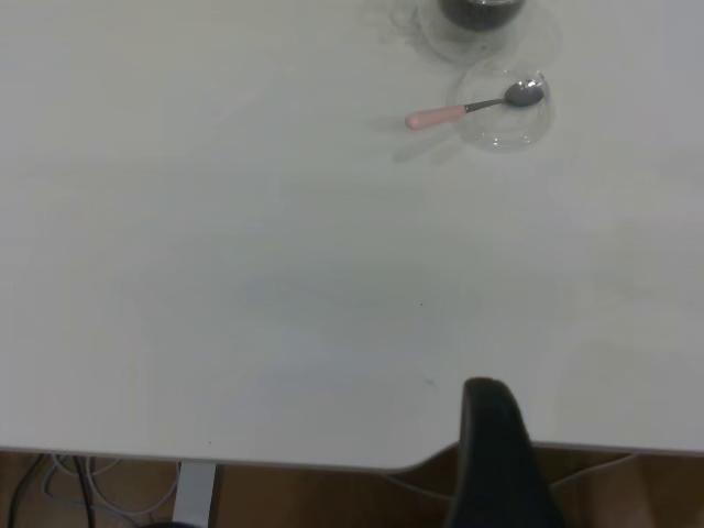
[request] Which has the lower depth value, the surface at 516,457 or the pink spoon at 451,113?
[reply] surface at 516,457
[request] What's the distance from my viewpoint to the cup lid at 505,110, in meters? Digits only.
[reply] 0.56
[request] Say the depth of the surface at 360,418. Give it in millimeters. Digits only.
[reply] 458
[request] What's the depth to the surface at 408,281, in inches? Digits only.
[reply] 20
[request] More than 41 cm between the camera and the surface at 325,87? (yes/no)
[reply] Yes
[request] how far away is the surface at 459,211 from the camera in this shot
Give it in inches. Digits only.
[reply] 21
